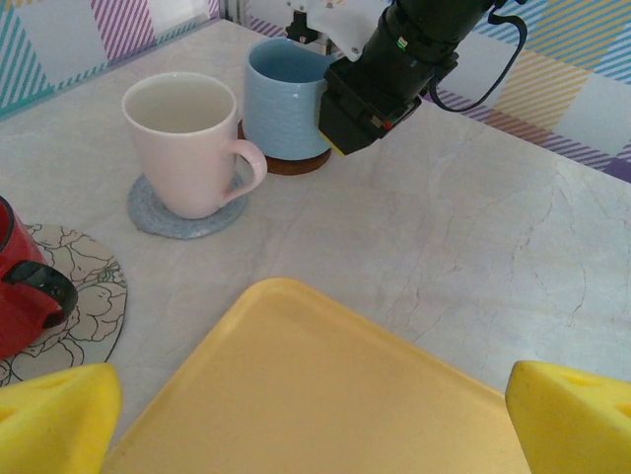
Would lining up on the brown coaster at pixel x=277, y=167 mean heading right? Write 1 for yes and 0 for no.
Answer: 0
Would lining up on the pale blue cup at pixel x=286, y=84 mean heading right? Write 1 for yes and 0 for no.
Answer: 0
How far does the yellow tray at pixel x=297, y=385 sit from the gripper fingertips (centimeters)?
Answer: 18.7 cm
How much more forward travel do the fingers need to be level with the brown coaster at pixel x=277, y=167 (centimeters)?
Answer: 32.5 cm
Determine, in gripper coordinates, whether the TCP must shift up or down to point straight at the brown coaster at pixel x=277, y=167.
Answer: down
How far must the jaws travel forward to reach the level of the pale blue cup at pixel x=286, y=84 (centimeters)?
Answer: 29.0 cm
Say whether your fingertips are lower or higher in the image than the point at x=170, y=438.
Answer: higher
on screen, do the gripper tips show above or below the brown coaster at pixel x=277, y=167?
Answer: below
